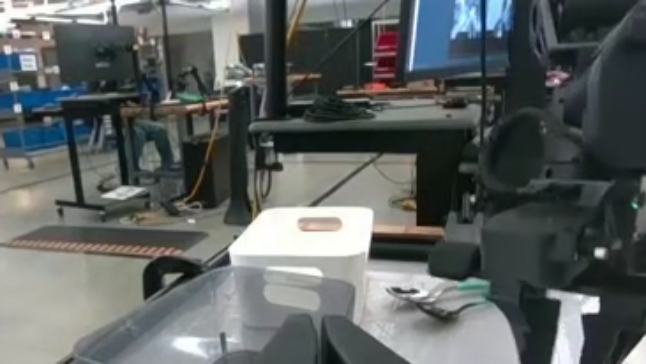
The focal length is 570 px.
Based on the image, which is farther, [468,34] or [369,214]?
[468,34]

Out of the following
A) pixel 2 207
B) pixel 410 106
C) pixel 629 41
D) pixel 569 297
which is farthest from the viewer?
pixel 2 207

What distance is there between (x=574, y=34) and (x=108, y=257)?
349.7cm

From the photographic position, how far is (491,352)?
0.511 m

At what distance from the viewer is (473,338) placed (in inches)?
21.23

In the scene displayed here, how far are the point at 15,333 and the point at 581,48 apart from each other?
2.750m

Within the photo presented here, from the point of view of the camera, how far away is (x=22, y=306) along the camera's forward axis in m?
2.762

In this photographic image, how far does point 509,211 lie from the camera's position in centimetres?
35.9

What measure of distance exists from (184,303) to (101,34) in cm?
434.0

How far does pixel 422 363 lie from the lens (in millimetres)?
494

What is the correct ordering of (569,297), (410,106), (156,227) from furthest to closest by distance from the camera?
(156,227) → (410,106) → (569,297)

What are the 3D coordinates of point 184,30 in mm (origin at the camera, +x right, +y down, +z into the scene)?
(-1383, -1487, 5713)

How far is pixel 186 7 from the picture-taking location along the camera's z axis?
5672 millimetres

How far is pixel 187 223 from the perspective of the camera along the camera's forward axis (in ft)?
13.682

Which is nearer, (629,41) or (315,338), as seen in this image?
(315,338)

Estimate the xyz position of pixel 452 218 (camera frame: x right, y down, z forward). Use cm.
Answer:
(19.5, 5.7, 89.4)

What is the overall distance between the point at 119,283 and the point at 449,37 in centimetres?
251.1

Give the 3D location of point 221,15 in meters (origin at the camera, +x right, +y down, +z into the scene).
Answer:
(-0.998, -1.607, 5.644)

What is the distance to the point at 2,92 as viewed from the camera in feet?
19.139

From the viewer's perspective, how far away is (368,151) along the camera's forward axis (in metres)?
1.146

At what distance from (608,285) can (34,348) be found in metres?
2.511

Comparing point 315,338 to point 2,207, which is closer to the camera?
point 315,338

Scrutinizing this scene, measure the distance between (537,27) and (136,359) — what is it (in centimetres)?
35.9
